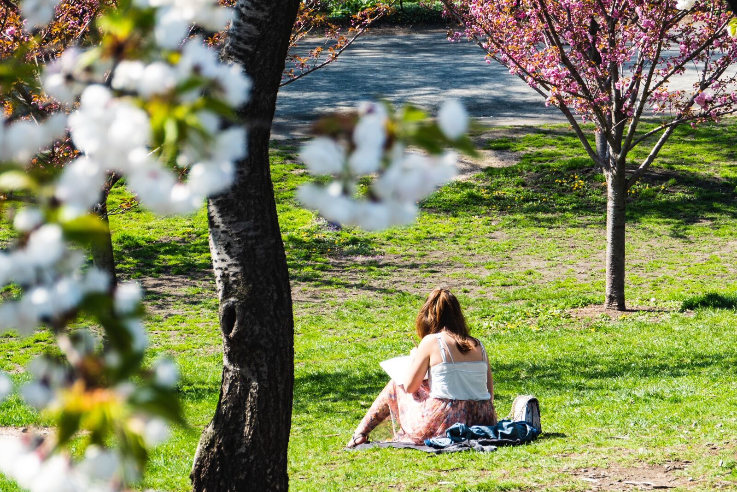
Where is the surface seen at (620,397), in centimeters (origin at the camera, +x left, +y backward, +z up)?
(-212, -1267, -127)

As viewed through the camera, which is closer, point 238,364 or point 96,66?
point 96,66

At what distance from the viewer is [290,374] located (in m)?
6.91

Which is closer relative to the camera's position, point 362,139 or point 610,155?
point 362,139

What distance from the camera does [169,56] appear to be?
6.47 feet

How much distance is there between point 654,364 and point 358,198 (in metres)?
12.8

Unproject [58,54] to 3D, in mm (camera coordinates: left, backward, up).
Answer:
(2637, -12828, 1625)

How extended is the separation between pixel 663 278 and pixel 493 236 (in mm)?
5430

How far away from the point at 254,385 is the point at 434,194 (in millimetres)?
23816

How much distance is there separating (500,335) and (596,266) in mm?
5938

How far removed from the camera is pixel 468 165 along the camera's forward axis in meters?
32.9

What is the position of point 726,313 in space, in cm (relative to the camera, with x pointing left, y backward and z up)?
(-420, -1773, -80)

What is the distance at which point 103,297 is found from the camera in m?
1.82

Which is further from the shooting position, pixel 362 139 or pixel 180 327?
pixel 180 327

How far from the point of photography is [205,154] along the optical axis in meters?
1.85

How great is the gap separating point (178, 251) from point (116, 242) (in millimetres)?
1209

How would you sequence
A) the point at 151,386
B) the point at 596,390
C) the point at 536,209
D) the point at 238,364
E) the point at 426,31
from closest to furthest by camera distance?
the point at 151,386 < the point at 238,364 < the point at 596,390 < the point at 536,209 < the point at 426,31

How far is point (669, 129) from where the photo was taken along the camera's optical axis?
1856cm

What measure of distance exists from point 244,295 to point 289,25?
3.92 feet

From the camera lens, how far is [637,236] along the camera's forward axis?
2597 cm

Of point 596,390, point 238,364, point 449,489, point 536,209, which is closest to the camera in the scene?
point 238,364

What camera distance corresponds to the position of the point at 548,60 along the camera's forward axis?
17312 mm

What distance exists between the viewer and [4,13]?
1157 centimetres
